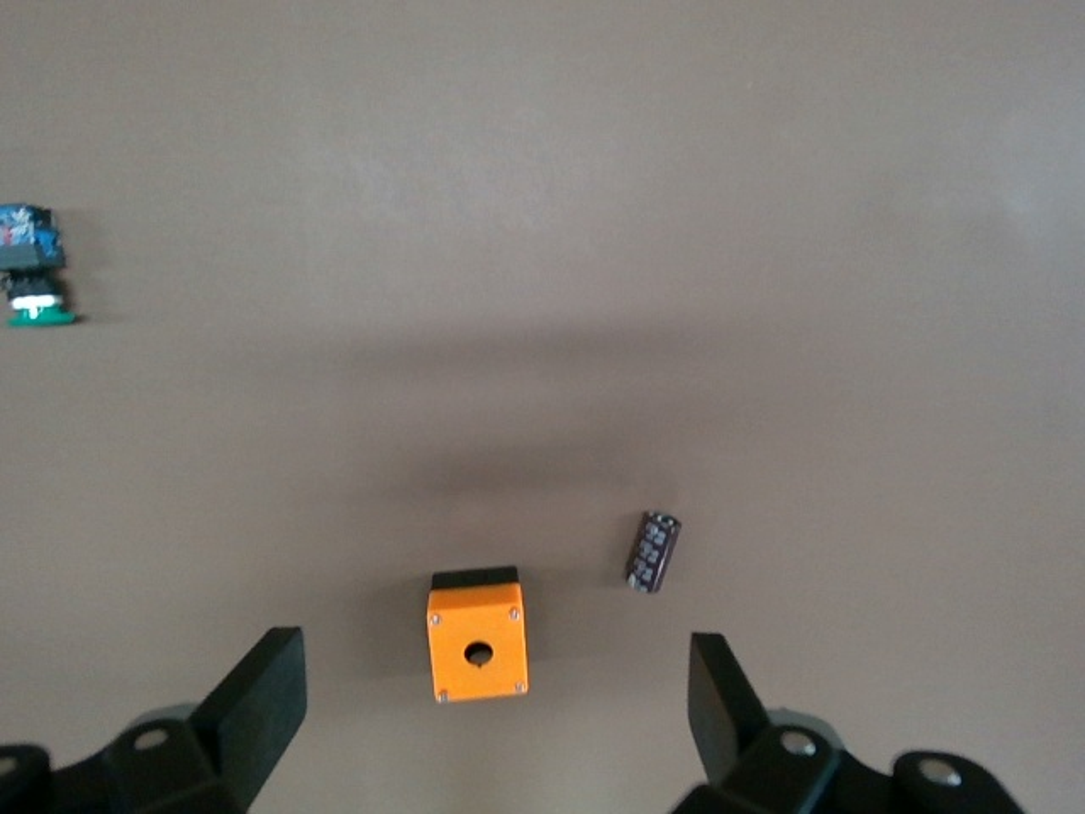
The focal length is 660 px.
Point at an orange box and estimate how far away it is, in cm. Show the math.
Location: (475, 636)
Endpoints: (470, 569), (483, 699)
Size in pixels = √((483 − 470)² + (699 − 569)²) = 131 px
Actual size ≈ 10.0 cm
Distance from the camera = focal length × actual size ÷ size in pixels = 660 × 10.0 ÷ 131 = 50.4 cm
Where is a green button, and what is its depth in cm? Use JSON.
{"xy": [34, 280], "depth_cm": 43.5}
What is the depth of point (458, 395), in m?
0.510
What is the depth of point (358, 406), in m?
0.504
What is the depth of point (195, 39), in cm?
43.3
